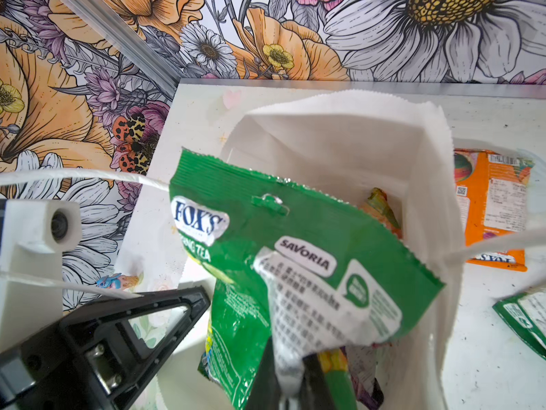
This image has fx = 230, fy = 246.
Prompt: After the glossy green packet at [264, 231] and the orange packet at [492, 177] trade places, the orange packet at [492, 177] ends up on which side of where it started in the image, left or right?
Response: Left.

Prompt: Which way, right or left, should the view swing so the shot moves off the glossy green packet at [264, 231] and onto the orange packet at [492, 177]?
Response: Right.

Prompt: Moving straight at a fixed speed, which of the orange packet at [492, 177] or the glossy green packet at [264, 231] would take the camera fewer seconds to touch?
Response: The glossy green packet.

